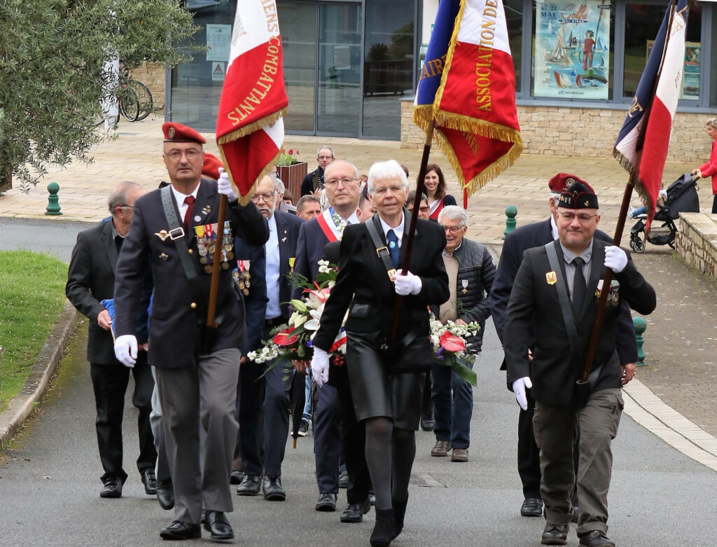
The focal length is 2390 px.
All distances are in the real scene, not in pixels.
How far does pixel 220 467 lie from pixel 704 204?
30.8 metres

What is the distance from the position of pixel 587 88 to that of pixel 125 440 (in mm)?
36815

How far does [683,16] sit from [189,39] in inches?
1852

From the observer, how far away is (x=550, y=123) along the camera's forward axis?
5360 cm

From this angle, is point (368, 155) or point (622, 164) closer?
point (622, 164)

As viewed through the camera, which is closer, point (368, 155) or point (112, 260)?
point (112, 260)

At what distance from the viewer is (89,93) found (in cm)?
2115

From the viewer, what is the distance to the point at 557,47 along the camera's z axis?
53.4 meters

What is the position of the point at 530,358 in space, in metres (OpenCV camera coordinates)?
(0.90, 0.44, 12.53)

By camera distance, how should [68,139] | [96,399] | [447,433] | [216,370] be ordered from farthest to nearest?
[68,139] → [447,433] → [96,399] → [216,370]

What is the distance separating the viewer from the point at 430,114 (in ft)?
41.1

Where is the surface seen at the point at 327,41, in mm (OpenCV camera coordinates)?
(-751, -5586, 57706)

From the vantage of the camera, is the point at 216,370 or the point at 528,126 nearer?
the point at 216,370

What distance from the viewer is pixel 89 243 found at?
14.6m

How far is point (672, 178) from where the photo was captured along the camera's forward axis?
46532mm

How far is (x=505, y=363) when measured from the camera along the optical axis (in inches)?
513

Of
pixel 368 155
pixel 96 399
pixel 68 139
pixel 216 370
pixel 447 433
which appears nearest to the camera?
pixel 216 370

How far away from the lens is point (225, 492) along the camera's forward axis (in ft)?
38.9

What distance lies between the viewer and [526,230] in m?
14.3

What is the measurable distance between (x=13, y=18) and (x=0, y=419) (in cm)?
380

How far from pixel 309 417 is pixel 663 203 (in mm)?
16081

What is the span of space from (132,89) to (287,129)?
36.4m

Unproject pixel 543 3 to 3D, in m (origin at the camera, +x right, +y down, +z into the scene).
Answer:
(4.11, -5.98, 53.13)
